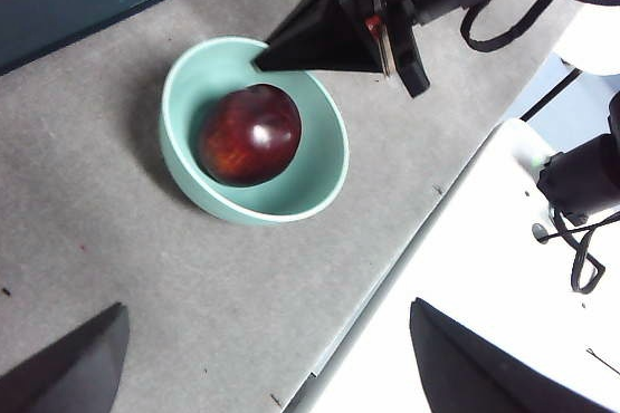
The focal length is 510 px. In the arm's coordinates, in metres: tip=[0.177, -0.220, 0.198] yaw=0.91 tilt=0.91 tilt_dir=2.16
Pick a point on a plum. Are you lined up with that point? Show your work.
Plum: at (249, 135)
Where the gripper would land if lowered vertically: (147, 396)
Offset right in the image ≈ 0.033 m
Offset up in the image ≈ 0.137 m
Image right, in the arm's axes = (cos(yaw), sin(yaw)) = (cos(0.91), sin(0.91)) = (0.614, 0.790)
Image up, in the arm's axes = (-sin(yaw), cos(yaw)) = (-0.790, 0.614)
Move = offset right · image right + offset up · image up = 0.033 · (0.614, 0.790) + 0.137 · (-0.790, 0.614) = (-0.088, 0.110) m
Target = tip + move = (0.177, -0.220) + (-0.088, 0.110) = (0.089, -0.110) m
Length of the move = √((-0.088)² + 0.110²) = 0.141 m
Lined up (within 0.02 m)? 0.141 ≥ 0.02, so no
